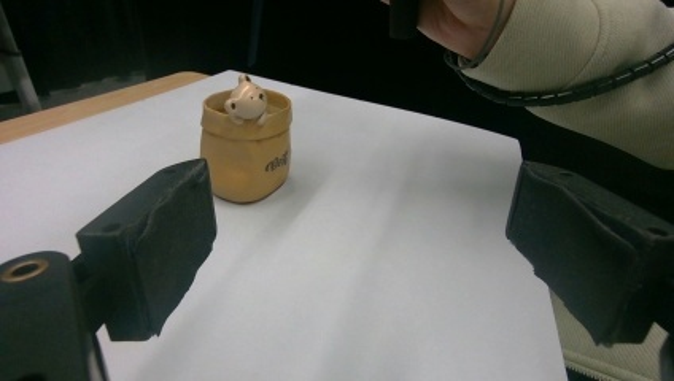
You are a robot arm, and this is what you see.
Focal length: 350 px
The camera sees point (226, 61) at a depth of 1.151 m.
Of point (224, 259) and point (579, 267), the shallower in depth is point (579, 267).
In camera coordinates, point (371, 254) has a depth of 0.270 m.
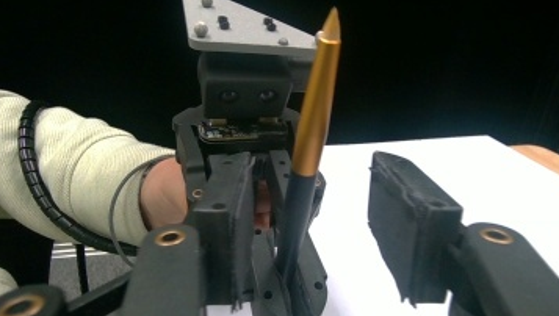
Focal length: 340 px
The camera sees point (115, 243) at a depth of 0.278 m.
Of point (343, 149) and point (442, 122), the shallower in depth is point (343, 149).
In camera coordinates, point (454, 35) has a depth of 1.035 m.
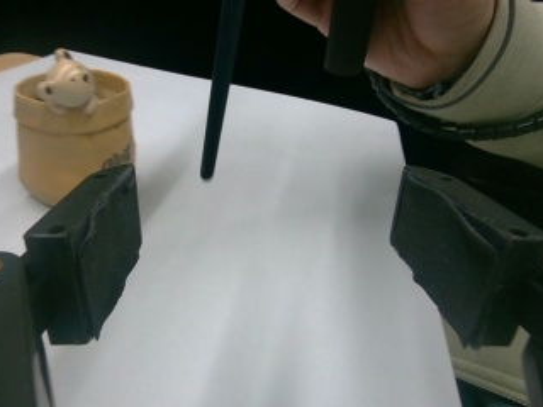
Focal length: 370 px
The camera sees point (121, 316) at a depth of 0.195 m.
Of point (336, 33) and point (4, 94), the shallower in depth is point (336, 33).
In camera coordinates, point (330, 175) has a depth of 0.364 m.
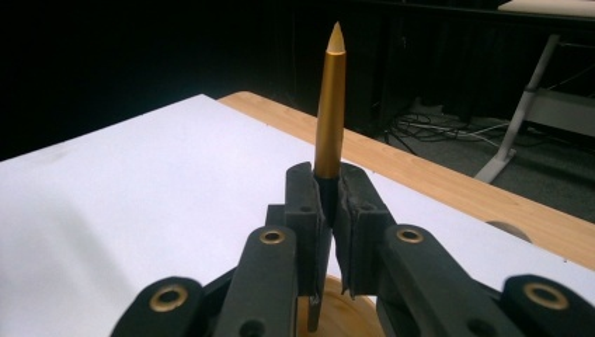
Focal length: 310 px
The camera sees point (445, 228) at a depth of 0.310 m.
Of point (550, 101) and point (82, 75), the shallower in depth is point (82, 75).
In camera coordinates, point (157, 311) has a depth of 0.052 m.
